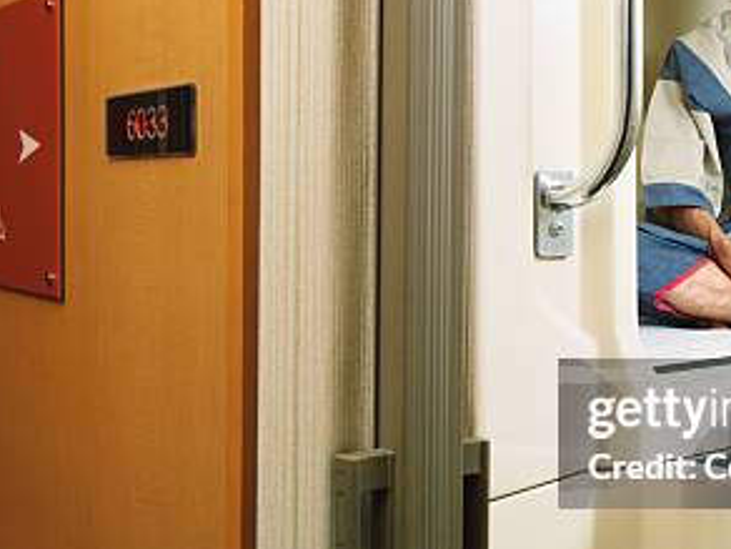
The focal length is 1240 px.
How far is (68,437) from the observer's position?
1.20 m

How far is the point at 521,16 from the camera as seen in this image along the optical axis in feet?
2.99

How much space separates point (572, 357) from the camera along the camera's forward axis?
94cm

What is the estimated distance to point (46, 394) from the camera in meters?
1.25

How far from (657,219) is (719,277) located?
0.26 ft

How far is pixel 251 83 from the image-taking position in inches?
34.5

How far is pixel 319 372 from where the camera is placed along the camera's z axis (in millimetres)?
912

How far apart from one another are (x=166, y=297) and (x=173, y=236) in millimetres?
52

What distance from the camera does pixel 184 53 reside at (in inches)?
37.8

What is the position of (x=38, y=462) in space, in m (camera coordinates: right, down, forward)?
(-0.33, 0.19, 1.27)

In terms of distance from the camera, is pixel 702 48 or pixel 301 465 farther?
pixel 702 48

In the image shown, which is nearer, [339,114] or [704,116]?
[339,114]

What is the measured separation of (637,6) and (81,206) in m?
0.55

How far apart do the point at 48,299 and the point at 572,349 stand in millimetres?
560

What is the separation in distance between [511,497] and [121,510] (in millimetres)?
367

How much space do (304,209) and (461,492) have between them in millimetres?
234

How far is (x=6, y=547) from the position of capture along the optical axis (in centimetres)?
135

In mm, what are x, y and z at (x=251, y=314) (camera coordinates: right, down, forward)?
(-81, 28, 887)

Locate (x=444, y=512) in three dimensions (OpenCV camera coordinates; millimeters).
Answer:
(56, 170, 887)

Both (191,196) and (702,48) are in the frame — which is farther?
(702,48)

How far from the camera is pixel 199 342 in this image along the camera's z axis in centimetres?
96
